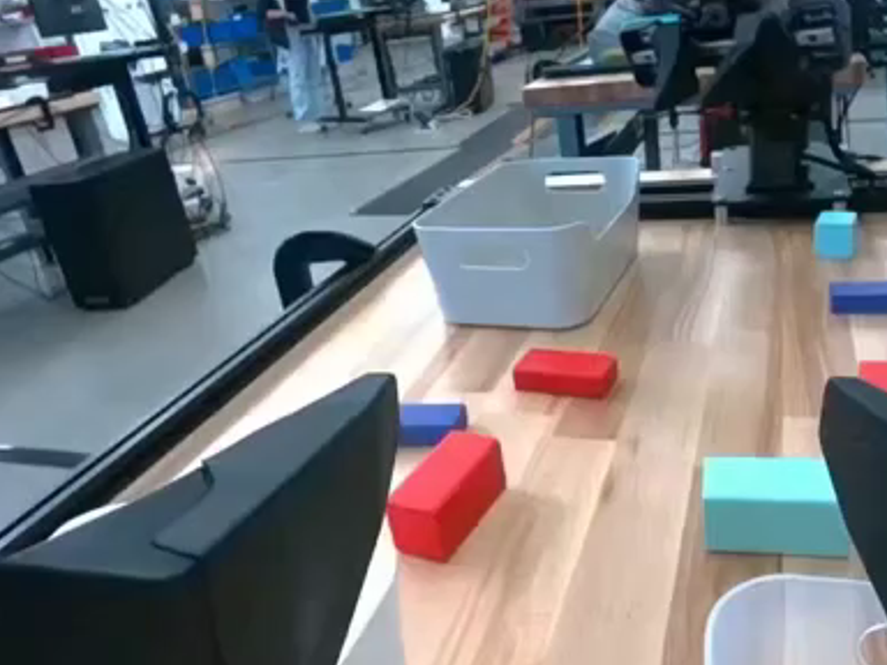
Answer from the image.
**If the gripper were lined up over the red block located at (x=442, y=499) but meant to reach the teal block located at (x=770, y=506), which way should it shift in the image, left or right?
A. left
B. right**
B. right

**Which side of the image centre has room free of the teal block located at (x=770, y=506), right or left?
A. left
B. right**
A. left

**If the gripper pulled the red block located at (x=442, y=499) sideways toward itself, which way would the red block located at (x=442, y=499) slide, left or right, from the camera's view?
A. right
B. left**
A. right

